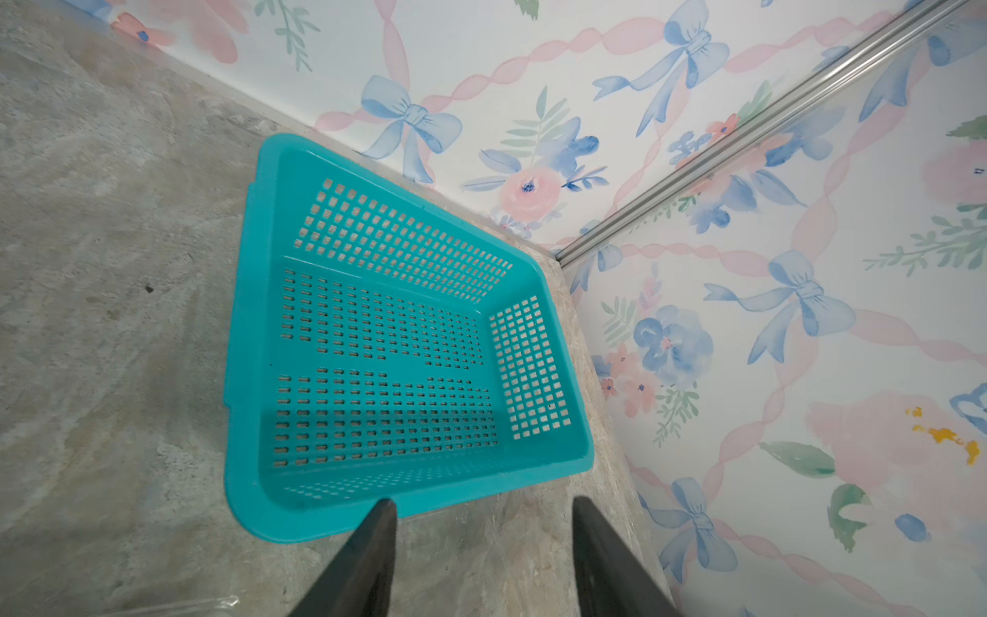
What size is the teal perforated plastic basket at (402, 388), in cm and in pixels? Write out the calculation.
Real size ≈ 26.5 cm
Edges: (334, 153), (420, 512)
Size in pixels = √((420 − 334)² + (512 − 153)²) = 369 px
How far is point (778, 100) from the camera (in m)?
0.594
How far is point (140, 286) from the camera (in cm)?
24.6
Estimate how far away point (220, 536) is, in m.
0.224
